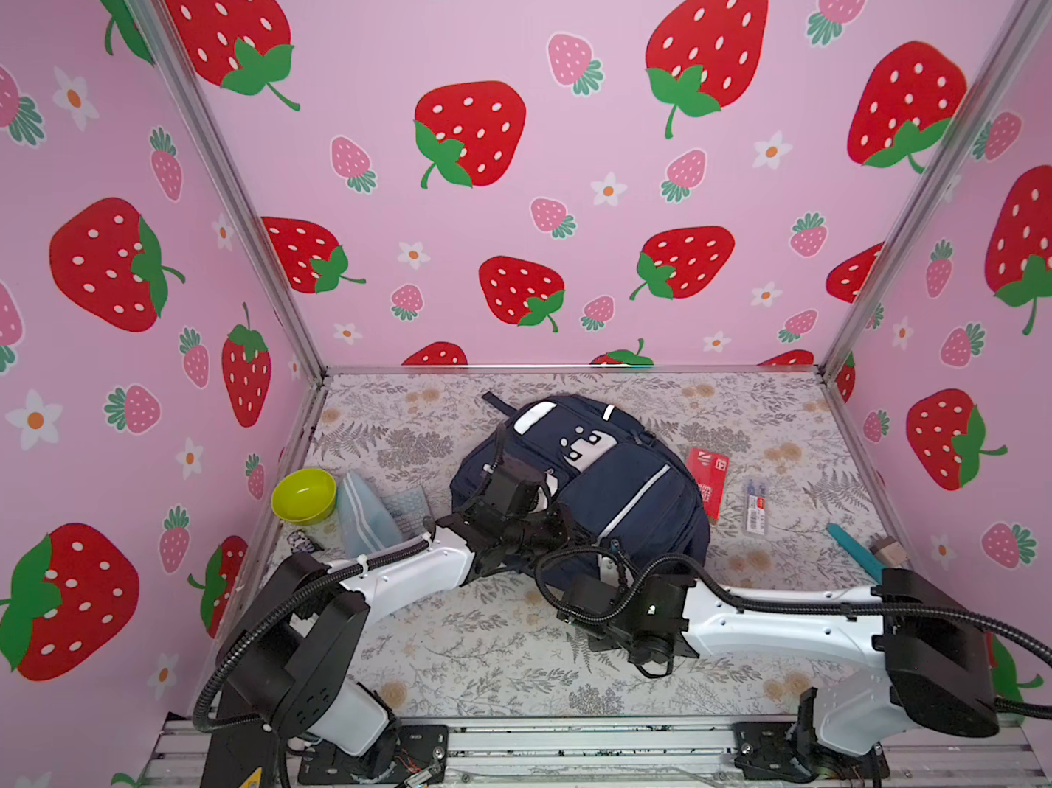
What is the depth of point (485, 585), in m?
0.917
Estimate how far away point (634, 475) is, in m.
0.955
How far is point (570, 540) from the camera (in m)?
0.759
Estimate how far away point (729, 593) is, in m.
0.540
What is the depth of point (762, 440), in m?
1.123
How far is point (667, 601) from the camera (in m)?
0.570
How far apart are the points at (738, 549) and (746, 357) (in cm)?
51.0
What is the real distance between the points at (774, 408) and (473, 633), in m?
0.782
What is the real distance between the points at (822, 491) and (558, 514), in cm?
57.7
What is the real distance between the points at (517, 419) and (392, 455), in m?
0.268
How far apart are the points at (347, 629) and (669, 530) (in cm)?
57.5
